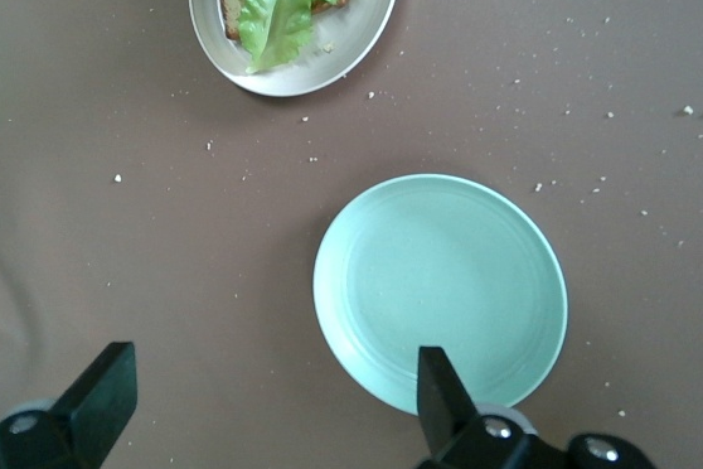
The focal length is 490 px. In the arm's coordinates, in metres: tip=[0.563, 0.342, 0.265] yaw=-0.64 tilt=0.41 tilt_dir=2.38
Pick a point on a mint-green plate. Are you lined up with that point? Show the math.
Mint-green plate: pixel (431, 260)
Spot straight below the gripper: (421, 231)
Error right in the picture ≈ 0.008 m
Error up in the picture ≈ -0.024 m
Picture right, in the arm's axes = (cos(yaw), sin(yaw)) = (cos(-0.64), sin(-0.64)) = (0.802, -0.597)
Picture up, in the arm's axes = (-sin(yaw), cos(yaw)) = (0.597, 0.802)
Move = error right × picture right + error up × picture up = 0.008 × (0.802, -0.597) + (-0.024) × (0.597, 0.802) = (-0.008, -0.024) m
Target = tip + move = (0.563, 0.342) + (-0.008, -0.024) = (0.555, 0.318) m
Distance to move = √((-0.008)² + (-0.024)²) = 0.025 m
Lined up (within 0.02 m)? 0.025 ≥ 0.02, so no
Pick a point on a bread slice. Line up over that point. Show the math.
Bread slice: pixel (229, 1)
Spot straight below the gripper: (421, 231)
Error right in the picture ≈ -0.165 m
Error up in the picture ≈ 0.202 m
Picture right, in the arm's axes = (cos(yaw), sin(yaw)) = (cos(-0.64), sin(-0.64)) = (0.802, -0.597)
Picture up, in the arm's axes = (-sin(yaw), cos(yaw)) = (0.597, 0.802)
Move = error right × picture right + error up × picture up = -0.165 × (0.802, -0.597) + 0.202 × (0.597, 0.802) = (-0.012, 0.261) m
Target = tip + move = (0.563, 0.342) + (-0.012, 0.261) = (0.551, 0.603) m
Distance to move = √((-0.012)² + 0.261²) = 0.261 m
Lined up already (within 0.02 m)? 0.261 ≥ 0.02, so no
